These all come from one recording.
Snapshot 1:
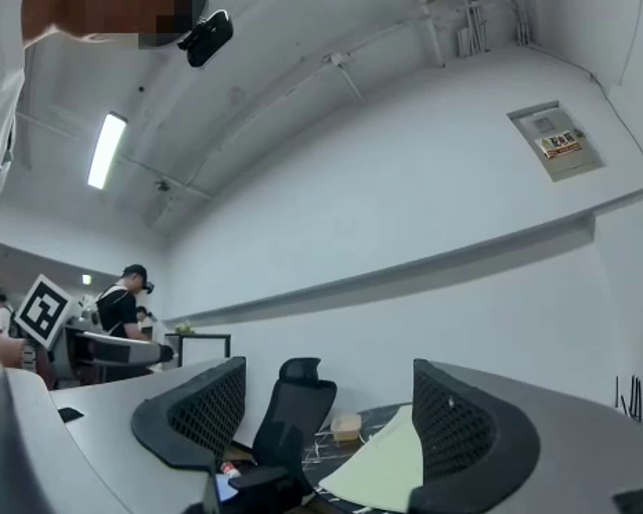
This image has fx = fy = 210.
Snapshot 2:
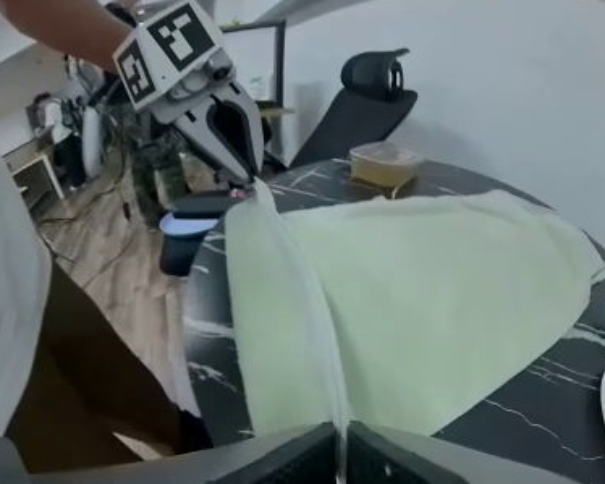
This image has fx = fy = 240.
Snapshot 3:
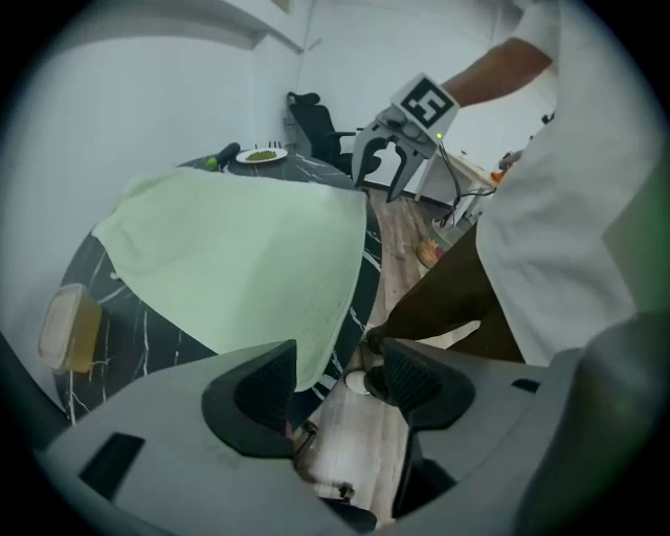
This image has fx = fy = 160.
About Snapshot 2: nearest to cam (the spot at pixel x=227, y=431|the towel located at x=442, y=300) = The spot at pixel x=227, y=431.
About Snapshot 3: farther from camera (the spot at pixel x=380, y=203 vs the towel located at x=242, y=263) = The spot at pixel x=380, y=203.
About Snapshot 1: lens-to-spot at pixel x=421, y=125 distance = 1.2 metres.
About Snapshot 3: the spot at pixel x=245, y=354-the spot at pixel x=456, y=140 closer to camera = The spot at pixel x=245, y=354.
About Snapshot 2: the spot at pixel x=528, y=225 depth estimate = 0.3 metres.
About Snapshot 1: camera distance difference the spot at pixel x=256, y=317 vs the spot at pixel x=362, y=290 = 0.5 metres.
